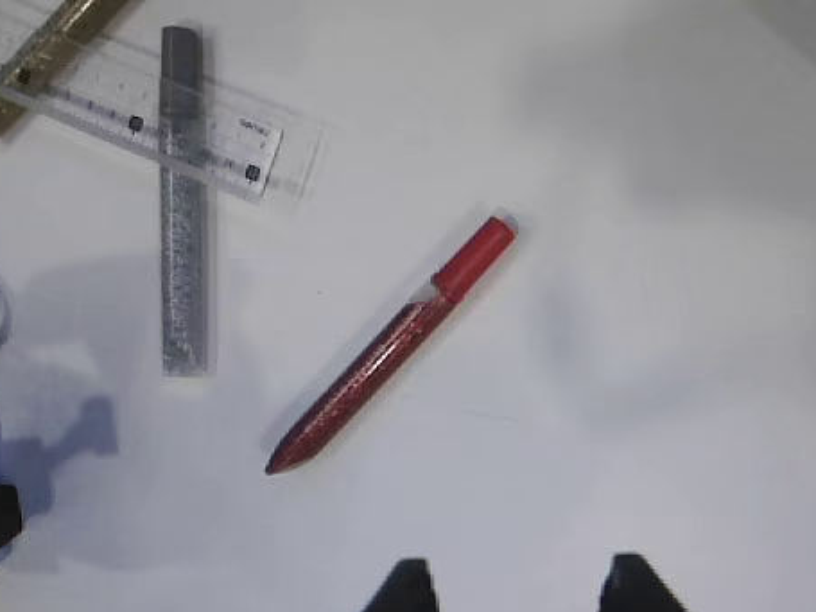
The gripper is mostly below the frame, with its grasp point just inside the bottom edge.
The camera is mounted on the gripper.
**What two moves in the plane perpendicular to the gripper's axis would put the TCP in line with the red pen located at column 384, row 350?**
The gripper should go 4.4cm left and 4.6cm down.

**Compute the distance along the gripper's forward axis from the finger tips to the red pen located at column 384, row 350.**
Roughly 20.5cm ahead of the tips.

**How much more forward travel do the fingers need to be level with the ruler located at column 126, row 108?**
Looks like 26.3cm.

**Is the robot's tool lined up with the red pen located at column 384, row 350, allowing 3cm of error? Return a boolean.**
false

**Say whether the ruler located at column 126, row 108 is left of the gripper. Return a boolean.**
true

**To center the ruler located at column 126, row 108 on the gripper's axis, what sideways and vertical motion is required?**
The gripper should go 14.5cm left and 3.2cm up.

